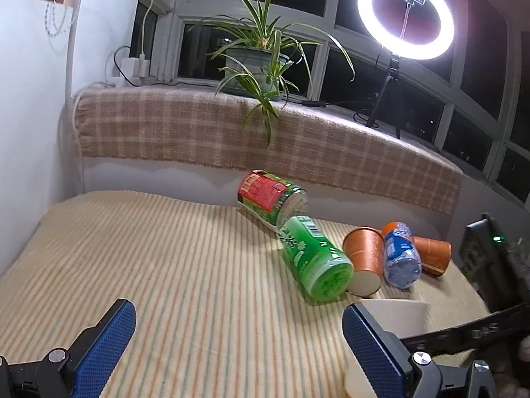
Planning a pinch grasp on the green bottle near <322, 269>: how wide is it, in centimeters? 6.2 cm
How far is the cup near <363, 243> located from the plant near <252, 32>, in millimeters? 500 mm
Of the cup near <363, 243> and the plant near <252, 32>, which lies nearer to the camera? the cup
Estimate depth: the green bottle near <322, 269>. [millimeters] 274 mm
